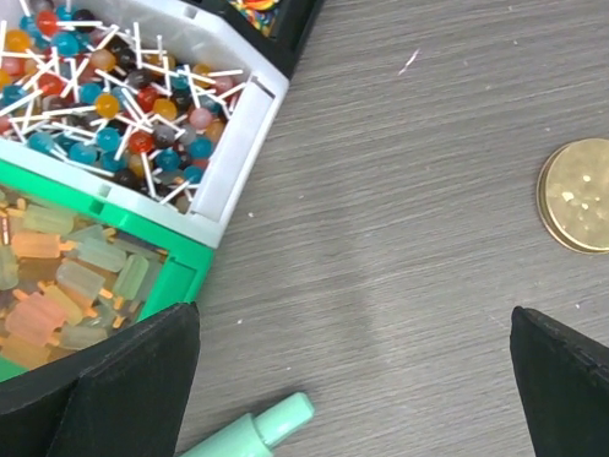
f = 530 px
Q: i need the depth for pixel (521, 142)
Spell it out.
A: Thirty-eight centimetres
Q: what is distance of pixel (331, 124) to the camera
Spell it out.
A: Thirty-eight centimetres
Q: I need to know which is nearer the camera, pixel (536, 202) or pixel (99, 355).
A: Pixel (99, 355)
